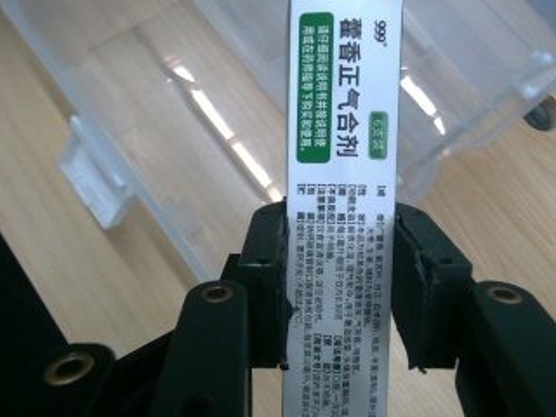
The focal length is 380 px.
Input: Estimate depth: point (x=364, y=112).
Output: 9.3 centimeters.
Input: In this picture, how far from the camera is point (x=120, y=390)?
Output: 6.2 centimeters.
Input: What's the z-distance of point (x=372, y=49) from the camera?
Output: 9.3 centimeters.
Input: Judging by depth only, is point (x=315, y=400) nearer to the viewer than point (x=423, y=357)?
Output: No.
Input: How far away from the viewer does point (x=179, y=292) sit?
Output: 33.7 centimeters.
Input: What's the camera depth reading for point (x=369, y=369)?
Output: 9.8 centimeters.
